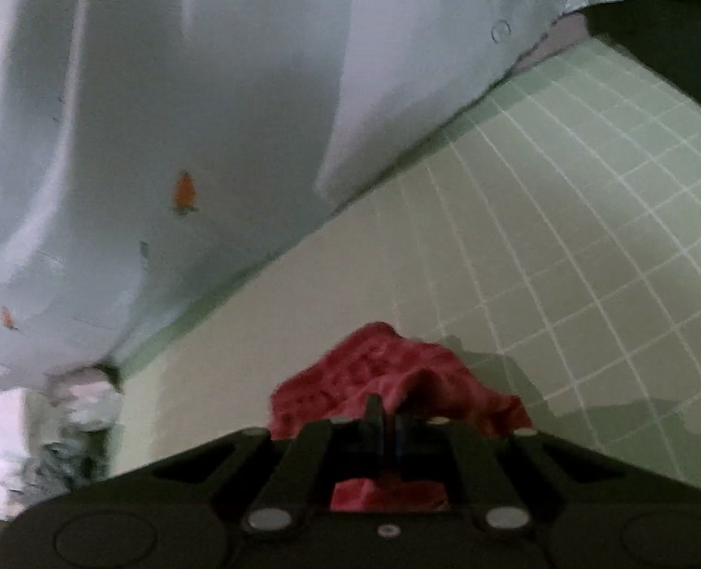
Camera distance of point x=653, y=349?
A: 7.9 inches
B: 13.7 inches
A: 7.9 inches

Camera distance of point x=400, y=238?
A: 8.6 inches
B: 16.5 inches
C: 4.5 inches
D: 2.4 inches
B: 16.5 inches

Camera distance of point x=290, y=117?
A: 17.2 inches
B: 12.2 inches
A: 17.2 inches

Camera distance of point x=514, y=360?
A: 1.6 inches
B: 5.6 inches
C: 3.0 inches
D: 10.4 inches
D: 10.4 inches

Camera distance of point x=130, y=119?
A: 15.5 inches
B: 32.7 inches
A: 15.5 inches

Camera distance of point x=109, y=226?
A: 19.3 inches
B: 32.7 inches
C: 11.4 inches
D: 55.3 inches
A: 19.3 inches

